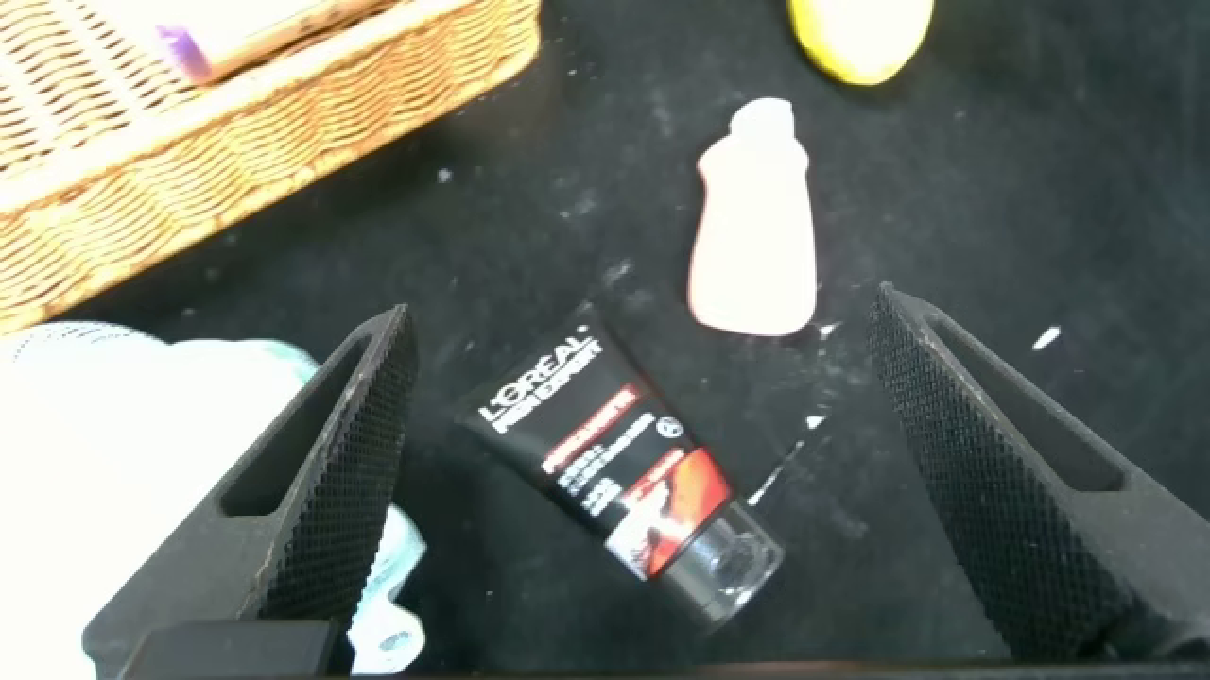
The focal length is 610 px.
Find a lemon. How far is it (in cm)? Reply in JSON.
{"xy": [859, 34], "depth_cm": 30.6}
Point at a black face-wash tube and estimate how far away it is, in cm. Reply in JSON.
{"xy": [573, 416], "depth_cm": 23.5}
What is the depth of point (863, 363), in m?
0.291
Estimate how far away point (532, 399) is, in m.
0.242
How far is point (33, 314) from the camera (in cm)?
21.7
